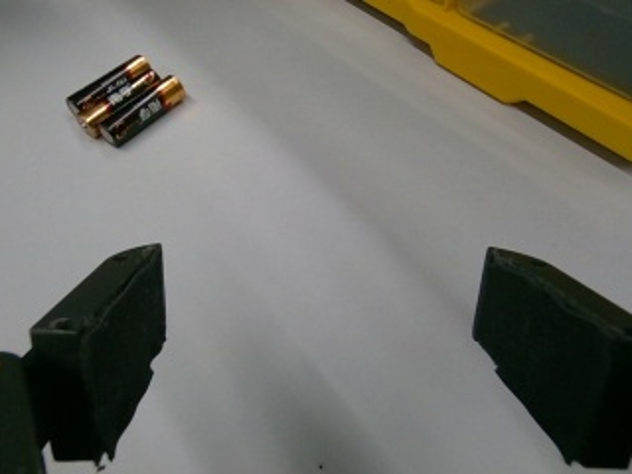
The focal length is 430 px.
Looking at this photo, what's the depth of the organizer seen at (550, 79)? 8.8 in
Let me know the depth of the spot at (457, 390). 6.1 in
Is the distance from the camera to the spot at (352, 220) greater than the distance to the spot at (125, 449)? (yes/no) Yes
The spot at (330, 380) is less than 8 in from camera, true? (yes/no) Yes
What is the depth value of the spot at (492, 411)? 6.0 in
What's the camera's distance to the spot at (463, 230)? 7.6 in
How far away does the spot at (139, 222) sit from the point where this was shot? 7.4 in
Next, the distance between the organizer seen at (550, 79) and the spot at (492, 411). 6.5 in
